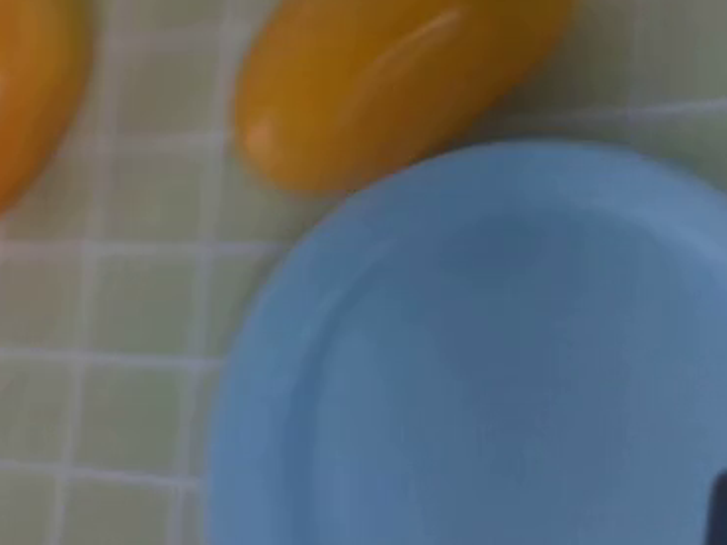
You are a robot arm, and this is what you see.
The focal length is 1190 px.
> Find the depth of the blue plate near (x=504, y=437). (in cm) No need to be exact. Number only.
34
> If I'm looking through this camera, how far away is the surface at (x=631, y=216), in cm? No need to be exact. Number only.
33
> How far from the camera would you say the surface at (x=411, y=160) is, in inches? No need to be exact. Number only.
14
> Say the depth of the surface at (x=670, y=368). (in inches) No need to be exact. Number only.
13
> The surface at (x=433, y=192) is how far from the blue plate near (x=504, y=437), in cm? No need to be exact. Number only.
7
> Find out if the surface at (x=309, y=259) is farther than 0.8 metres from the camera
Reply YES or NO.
NO
